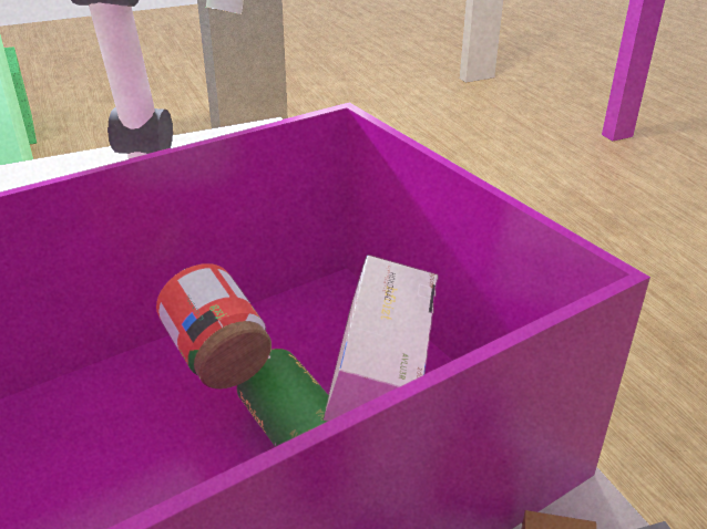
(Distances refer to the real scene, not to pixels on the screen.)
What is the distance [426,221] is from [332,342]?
0.571 ft

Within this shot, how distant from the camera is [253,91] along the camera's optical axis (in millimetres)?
2779

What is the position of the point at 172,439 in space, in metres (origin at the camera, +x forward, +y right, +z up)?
(0.685, -0.171, -0.166)

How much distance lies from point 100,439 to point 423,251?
36.8 centimetres

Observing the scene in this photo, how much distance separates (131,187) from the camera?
0.69m

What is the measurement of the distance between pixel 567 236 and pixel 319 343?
32.2 centimetres

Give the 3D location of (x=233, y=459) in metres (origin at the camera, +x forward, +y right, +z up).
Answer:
(0.666, -0.110, -0.179)

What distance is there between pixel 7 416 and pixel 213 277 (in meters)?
0.25

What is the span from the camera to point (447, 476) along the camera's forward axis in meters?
0.51

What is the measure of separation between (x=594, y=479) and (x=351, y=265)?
382 mm

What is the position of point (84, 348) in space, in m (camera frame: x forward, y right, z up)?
(0.754, -0.281, -0.087)

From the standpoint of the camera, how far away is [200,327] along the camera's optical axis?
0.63 metres

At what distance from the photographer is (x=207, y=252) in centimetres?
78.4

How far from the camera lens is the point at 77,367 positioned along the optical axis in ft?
2.50

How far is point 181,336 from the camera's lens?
0.64m

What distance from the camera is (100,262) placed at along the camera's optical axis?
715 millimetres

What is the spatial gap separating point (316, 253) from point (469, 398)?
43.4 cm

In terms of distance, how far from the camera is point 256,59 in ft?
8.91
